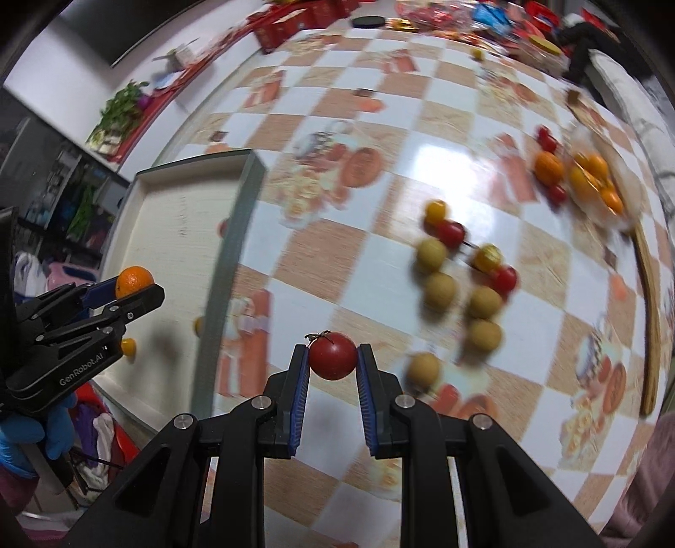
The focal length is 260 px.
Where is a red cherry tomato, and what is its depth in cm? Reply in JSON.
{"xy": [333, 356], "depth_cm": 10.9}
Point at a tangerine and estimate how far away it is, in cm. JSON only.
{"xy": [134, 278], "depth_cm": 15.7}
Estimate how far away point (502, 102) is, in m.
0.217
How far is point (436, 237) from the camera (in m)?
0.200
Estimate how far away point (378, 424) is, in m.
0.066
